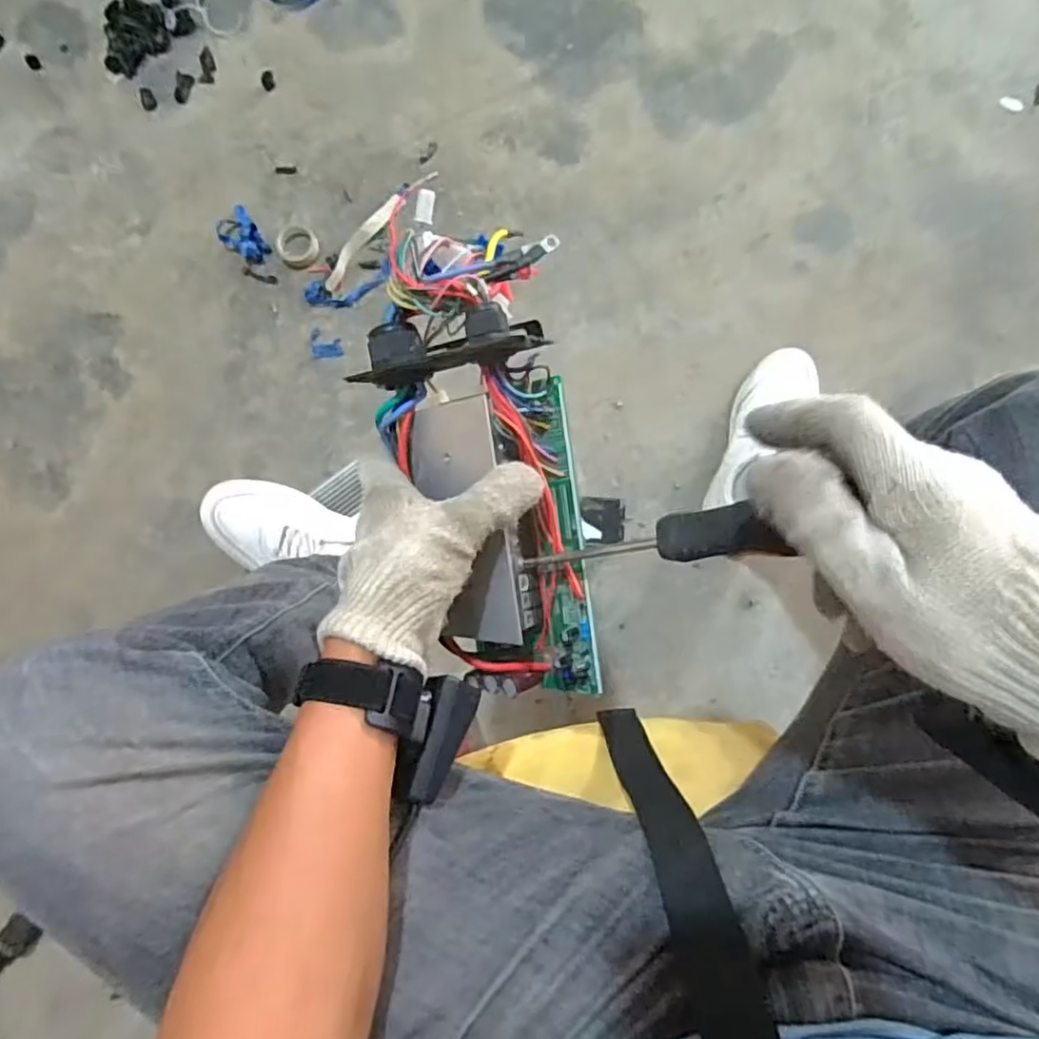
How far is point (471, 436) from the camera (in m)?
0.36
